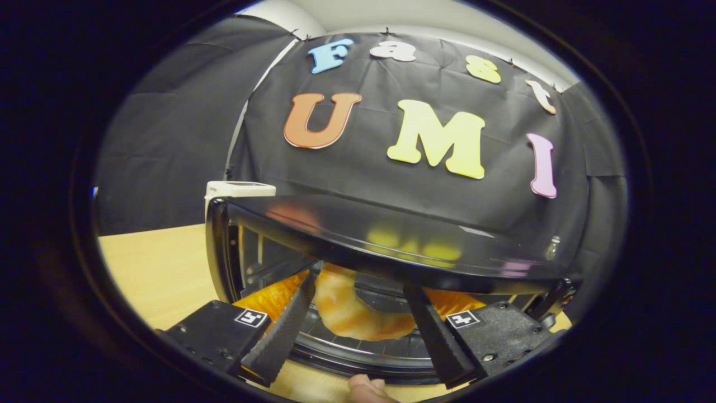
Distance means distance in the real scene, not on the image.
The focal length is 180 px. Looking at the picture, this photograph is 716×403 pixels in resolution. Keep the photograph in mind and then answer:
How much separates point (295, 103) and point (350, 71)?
0.31 metres

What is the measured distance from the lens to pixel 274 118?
0.66 m

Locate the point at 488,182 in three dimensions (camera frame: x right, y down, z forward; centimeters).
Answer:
(44.9, -9.1, 51.3)

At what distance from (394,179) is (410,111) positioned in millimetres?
318

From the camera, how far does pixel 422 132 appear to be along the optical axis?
57.5 centimetres

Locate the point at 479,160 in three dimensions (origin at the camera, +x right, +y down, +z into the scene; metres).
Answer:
(0.427, -0.180, 0.527)

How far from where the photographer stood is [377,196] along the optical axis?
23.43 inches

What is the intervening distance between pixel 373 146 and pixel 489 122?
509 mm

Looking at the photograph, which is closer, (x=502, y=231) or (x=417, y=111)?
(x=502, y=231)

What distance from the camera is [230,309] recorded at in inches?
2.40

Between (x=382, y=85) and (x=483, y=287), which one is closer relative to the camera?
(x=483, y=287)

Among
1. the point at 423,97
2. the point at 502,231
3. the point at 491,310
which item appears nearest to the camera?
the point at 491,310

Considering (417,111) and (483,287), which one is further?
(417,111)

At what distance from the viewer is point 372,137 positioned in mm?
601

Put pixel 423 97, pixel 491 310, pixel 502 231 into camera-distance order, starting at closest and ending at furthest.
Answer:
pixel 491 310, pixel 502 231, pixel 423 97

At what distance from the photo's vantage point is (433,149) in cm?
56.9

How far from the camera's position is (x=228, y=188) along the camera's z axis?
1.093 ft

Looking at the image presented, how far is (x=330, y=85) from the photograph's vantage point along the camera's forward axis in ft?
2.08

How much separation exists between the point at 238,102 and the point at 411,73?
848 mm

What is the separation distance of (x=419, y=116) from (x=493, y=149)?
319 mm

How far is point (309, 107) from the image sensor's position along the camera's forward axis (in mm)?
641

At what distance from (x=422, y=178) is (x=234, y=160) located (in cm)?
83.2

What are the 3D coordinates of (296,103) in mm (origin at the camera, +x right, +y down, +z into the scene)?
(-286, -514, 650)
